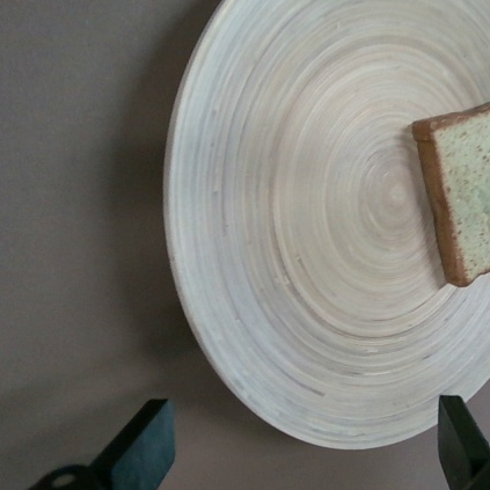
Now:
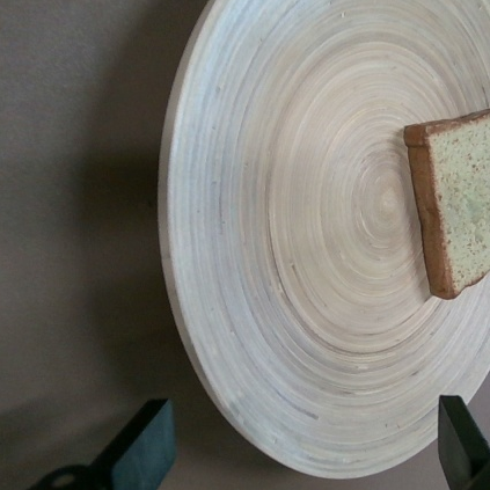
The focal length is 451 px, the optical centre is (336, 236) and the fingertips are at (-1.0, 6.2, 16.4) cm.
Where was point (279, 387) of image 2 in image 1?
[285, 367]
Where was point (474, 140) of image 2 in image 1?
[484, 132]
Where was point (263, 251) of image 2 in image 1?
[268, 248]
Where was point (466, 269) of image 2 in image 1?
[479, 258]
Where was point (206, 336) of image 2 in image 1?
[211, 324]
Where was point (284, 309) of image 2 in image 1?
[291, 299]
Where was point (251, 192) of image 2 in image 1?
[254, 197]
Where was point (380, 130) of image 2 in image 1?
[386, 128]
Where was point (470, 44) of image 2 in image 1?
[481, 35]
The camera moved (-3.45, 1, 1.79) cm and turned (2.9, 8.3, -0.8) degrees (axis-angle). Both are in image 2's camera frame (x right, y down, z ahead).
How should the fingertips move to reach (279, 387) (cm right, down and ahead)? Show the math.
In image 1: (285, 367)
Lens distortion: small
With the camera's turn undone = (285, 367) rotated by (-2.9, -8.3, 0.8) degrees = (214, 395)
Parallax in x = 214 - 279 = -65 px
Pixels from centre = 214 - 336 = -122 px
Depth = (focal length · move right - pixels from centre · move ahead) / parallax = (451 · (-3.45) - (-122) · 1.79) / (-65) = (-1555.95 - (-218.38)) / (-65) = -1337.57 / (-65) = 20.6 cm
Right of the camera = (x - centre x) · depth / focal length = (279 - 336) · 20.6 / 451 = -2.6 cm
Down from the camera = (y - centre y) · depth / focal length = (387 - 236) · 20.6 / 451 = 6.9 cm
From the fingertips = (right, down, depth) - fingertips = (-2.6, 6.9, 20.6) - (-1.0, 6.2, 16.4) = (-1.6, 0.7, 4.2) cm
Between the fingers? no
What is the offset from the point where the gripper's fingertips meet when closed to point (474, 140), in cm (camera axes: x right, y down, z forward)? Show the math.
In image 1: (484, 132)
Lens distortion: small
With the camera's turn undone = (484, 132) rotated by (-2.9, -8.3, 0.8) degrees = (415, 161)
Parallax in x = 415 - 474 = -59 px
Pixels from centre = 415 - 336 = 79 px
Depth = (focal length · move right - pixels from centre · move ahead) / parallax = (451 · (-3.45) - 79 · 1.79) / (-59) = (-1555.95 - 141.41) / (-59) = -1697.36 / (-59) = 28.8 cm
Right of the camera = (x - centre x) · depth / focal length = (474 - 336) · 28.8 / 451 = 8.8 cm
Down from the camera = (y - centre y) · depth / focal length = (140 - 236) · 28.8 / 451 = -6.1 cm
From the fingertips = (right, down, depth) - fingertips = (8.8, -6.1, 28.8) - (-1.0, 6.2, 16.4) = (9.8, -12.3, 12.4) cm
Between the fingers? no
